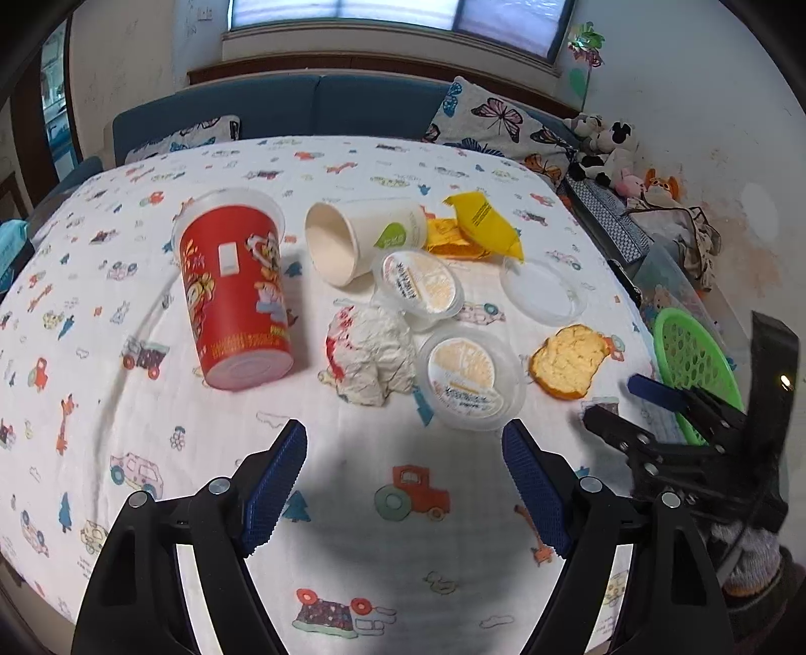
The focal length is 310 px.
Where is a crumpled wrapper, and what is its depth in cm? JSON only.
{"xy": [371, 353], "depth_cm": 16.5}
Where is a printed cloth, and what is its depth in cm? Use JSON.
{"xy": [353, 479], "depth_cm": 16.5}
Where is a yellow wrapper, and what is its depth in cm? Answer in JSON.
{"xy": [484, 222], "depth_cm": 24.4}
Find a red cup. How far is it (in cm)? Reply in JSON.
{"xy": [234, 292], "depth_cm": 15.0}
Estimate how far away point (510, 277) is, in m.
0.289
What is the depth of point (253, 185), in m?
0.324
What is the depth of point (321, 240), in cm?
24.9
